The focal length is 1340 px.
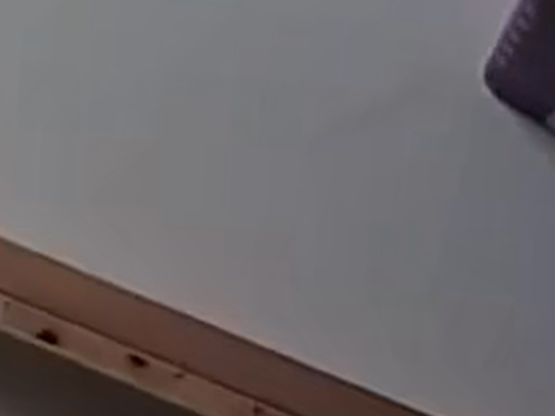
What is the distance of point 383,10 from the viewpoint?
0.862 m

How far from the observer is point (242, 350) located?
726mm

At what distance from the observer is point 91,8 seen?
0.926m

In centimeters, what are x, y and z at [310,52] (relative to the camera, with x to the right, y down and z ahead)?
(2.1, -10.2, 89.2)

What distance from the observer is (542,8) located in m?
0.719

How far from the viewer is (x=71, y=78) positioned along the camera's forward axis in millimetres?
945

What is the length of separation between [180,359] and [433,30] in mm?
275

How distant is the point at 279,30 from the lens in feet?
2.938

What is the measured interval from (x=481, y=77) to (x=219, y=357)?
0.251 m

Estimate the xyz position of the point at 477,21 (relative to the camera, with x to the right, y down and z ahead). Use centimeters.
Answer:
(12.0, -11.2, 83.1)

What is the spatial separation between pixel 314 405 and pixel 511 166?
8.83 inches

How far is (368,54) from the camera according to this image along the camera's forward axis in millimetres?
876

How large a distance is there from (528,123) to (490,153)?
0.115ft

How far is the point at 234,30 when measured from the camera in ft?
2.969

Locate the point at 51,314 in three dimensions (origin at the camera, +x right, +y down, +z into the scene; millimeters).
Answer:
(-122, 58, 718)

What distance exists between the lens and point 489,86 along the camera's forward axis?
2.751 feet

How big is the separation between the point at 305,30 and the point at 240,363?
26.3 centimetres
